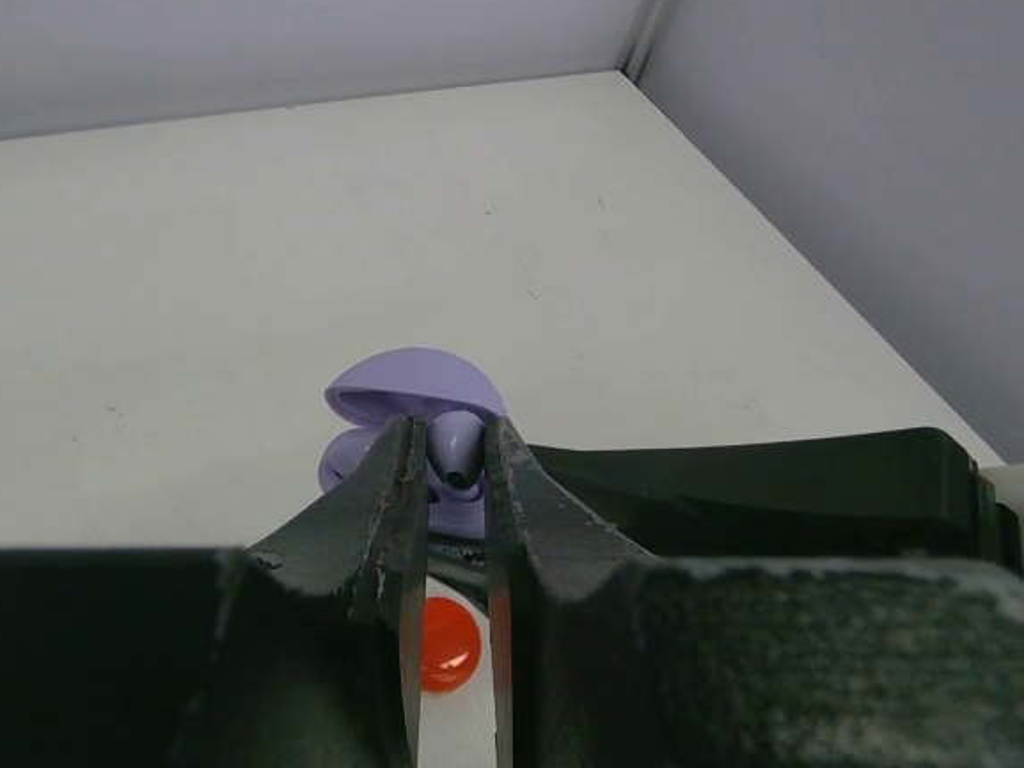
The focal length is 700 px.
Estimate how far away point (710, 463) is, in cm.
16.7
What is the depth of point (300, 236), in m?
0.563
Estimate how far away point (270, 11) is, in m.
0.609
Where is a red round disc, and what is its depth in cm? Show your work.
Pixel: (449, 635)
Endpoints: (450, 600), (450, 690)
Span in the image = 690 − 600 = 90 px
Real span ≈ 4.5 cm
Distance = focal length × real span / span in the image = 700 × 4.5 / 90 = 35.0 cm
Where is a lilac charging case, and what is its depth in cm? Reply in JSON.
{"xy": [417, 382], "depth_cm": 16.3}
